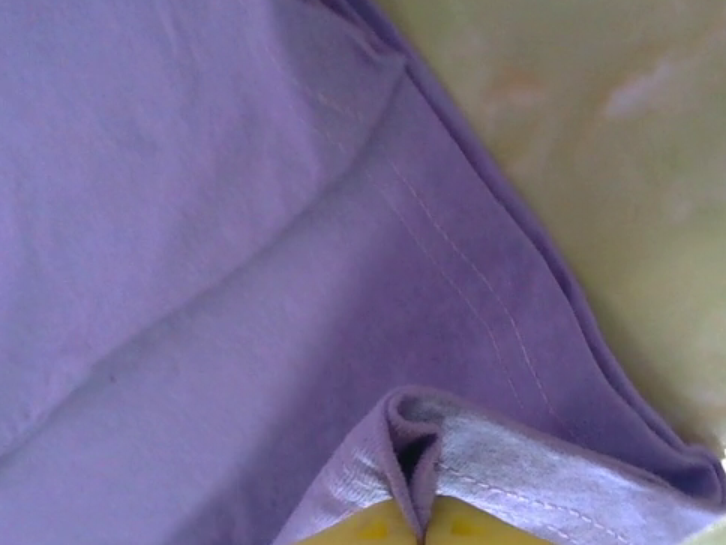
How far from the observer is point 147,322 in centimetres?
17.5

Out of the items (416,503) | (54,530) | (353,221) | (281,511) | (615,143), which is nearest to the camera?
(416,503)

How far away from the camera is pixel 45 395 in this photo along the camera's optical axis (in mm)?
209

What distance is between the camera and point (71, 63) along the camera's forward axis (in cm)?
15.9

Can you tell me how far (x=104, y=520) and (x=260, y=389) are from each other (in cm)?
10.4

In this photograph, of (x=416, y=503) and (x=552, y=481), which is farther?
(x=552, y=481)

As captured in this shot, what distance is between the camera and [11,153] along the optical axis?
180mm

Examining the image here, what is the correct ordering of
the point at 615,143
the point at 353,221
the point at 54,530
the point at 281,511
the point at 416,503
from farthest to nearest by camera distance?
the point at 54,530 > the point at 281,511 > the point at 353,221 > the point at 615,143 > the point at 416,503

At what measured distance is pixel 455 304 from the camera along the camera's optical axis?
12.9cm

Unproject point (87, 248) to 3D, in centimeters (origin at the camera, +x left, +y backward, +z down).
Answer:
(8.0, -17.7, -0.7)

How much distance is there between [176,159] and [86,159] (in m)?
0.032

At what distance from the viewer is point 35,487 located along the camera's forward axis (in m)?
0.230

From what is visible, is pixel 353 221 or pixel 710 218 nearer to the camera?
pixel 710 218

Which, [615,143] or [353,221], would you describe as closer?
[615,143]

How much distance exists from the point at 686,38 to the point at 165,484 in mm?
190

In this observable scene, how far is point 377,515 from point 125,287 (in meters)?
0.120

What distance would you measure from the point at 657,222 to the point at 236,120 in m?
0.096

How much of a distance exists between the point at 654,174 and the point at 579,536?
3.10 inches

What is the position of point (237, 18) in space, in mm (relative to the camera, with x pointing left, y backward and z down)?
(27, -134, -56)

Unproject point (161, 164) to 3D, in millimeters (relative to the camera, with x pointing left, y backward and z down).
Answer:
(52, -155, -28)

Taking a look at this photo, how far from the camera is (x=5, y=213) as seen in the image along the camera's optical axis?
0.621ft

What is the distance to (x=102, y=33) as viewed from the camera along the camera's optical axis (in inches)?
5.98

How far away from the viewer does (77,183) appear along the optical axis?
0.171 m
